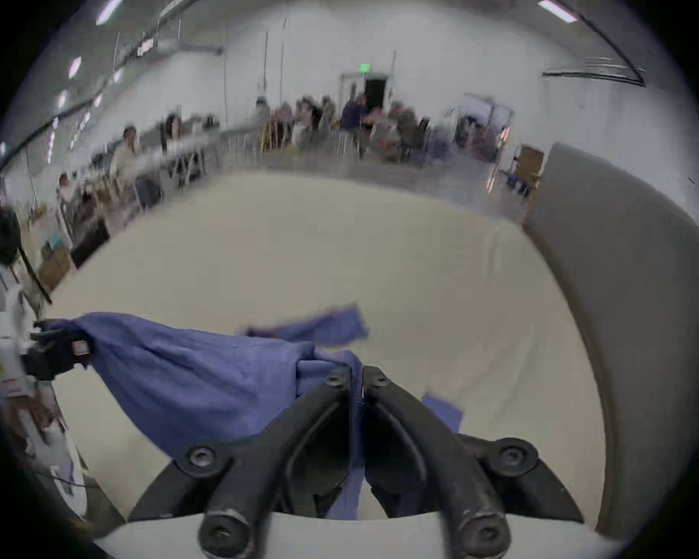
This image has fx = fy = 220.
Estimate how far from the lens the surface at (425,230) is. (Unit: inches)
28.9 in
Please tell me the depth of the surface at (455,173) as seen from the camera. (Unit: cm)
377.0 cm
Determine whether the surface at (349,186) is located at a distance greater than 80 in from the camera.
no
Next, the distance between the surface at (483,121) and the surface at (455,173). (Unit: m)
2.849 m
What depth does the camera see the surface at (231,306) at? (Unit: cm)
44.1 cm
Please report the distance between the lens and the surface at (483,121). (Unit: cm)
425.9 cm
